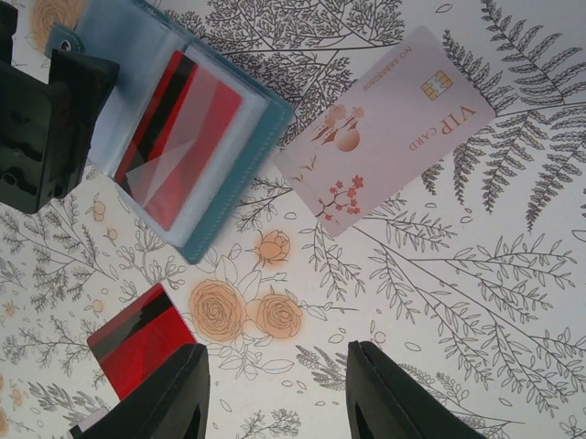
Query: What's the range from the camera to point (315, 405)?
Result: Approximately 22.1 cm.
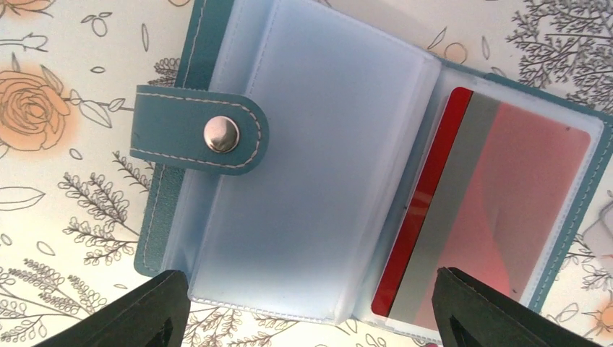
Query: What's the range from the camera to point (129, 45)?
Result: Approximately 10.2 cm.
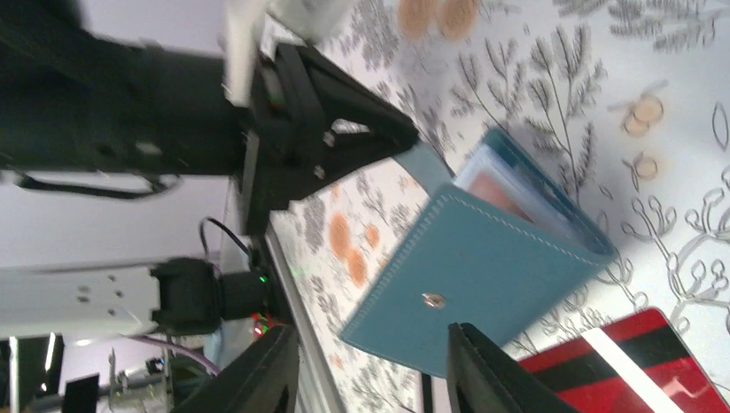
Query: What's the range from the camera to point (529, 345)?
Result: Approximately 17.6 cm.
